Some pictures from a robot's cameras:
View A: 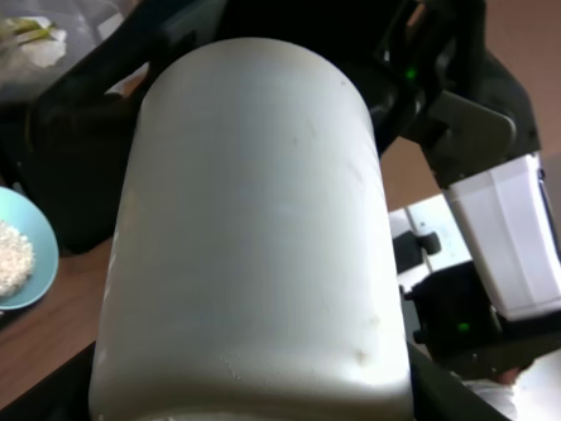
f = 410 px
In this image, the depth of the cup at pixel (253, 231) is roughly 2.8 inches.
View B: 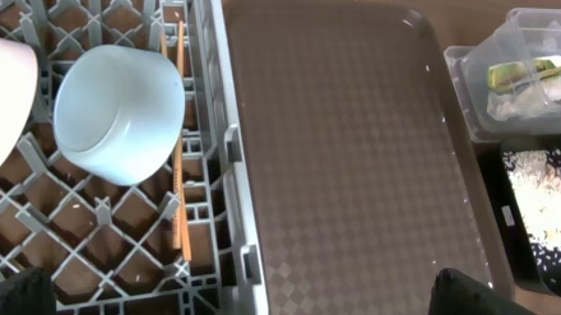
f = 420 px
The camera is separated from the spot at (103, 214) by 13.9 inches.
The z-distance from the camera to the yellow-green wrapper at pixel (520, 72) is 20.1 inches.
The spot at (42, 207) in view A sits 18.2 inches from the camera.
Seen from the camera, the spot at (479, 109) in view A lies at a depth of 8.0 inches.
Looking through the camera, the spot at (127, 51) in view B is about 12.4 inches away.
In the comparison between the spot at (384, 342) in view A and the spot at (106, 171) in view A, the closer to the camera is the spot at (384, 342) in view A.
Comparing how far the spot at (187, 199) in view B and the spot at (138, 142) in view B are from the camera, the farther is the spot at (187, 199) in view B.
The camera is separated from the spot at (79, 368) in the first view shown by 3.0 inches.
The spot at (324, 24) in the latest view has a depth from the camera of 21.0 inches.
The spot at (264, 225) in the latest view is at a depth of 16.8 inches.
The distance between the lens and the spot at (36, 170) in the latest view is 13.7 inches.
